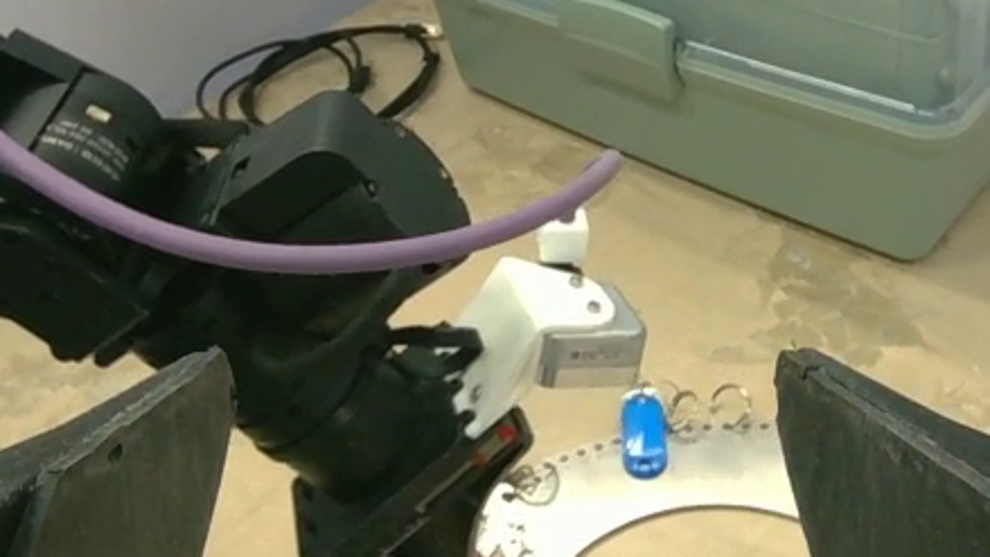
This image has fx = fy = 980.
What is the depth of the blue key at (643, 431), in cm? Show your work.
Actual size ≈ 4.9 cm
Opposite edges: (643, 388), (643, 479)
Size in the image = 479 − 388 = 91 px
Distance = focal length × actual size ÷ size in the image = 980 × 4.9 ÷ 91 = 52.8 cm
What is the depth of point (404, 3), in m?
0.982
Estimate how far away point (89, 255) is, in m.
0.287
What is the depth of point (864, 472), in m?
0.111
